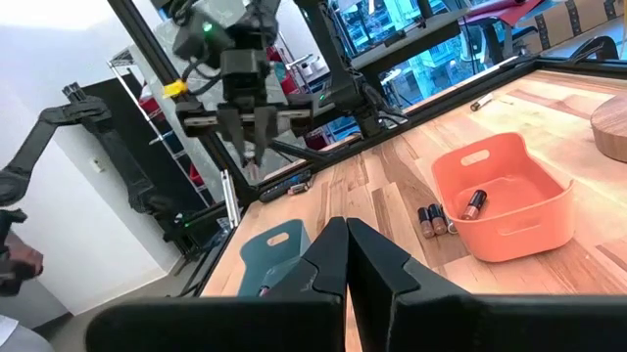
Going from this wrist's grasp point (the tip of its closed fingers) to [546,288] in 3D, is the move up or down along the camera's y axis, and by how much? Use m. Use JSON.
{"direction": "down", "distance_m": 0.071}

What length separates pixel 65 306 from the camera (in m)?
2.793

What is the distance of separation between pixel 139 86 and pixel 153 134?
15.48 inches

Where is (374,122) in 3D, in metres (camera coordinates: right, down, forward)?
(0.135, -0.126, 0.732)

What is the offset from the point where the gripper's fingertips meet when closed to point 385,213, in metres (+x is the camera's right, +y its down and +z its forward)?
(0.092, 0.035, 0.360)

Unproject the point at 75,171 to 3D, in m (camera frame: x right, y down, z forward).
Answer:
(-1.808, -0.044, 2.378)

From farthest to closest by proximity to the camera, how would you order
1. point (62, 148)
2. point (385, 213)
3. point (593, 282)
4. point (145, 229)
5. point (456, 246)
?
point (145, 229) > point (62, 148) > point (385, 213) > point (456, 246) > point (593, 282)

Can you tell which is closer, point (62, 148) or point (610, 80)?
point (610, 80)

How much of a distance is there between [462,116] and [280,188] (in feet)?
1.397

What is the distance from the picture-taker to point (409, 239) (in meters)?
0.392

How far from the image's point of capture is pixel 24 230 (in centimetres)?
248.2

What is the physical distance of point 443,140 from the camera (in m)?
0.589

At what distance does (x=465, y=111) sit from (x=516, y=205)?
1.229 ft

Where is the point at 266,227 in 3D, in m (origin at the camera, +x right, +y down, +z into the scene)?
(-0.098, 0.100, 0.638)

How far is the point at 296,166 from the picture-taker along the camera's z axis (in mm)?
826

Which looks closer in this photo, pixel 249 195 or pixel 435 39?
pixel 249 195

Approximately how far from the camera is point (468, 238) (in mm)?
289

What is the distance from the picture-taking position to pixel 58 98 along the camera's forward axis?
230.3cm

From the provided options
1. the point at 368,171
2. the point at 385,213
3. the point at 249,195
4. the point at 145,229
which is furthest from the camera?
the point at 145,229

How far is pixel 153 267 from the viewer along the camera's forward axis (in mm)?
2686

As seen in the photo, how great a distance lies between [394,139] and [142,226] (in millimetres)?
2587

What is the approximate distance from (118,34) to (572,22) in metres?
3.460

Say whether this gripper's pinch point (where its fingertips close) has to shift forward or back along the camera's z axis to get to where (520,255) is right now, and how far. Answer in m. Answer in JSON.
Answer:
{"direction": "forward", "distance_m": 0.164}

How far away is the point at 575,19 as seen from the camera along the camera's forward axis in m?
2.319

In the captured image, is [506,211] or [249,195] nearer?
[506,211]

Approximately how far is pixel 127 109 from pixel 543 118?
268.9cm

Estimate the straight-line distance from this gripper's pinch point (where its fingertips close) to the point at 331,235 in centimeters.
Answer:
2.1
